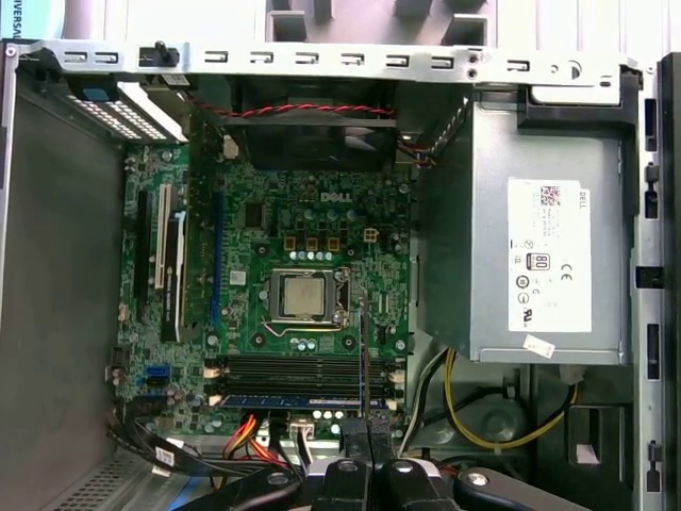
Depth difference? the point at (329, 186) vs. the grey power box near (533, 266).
145 millimetres
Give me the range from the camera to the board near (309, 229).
357 millimetres
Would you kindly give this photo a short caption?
Inside an open desktop computer
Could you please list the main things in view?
Computer case, green motherboard, processor, memory slots, fan, power supply, cables, gripper
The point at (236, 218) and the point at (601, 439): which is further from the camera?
the point at (236, 218)
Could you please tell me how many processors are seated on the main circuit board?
One
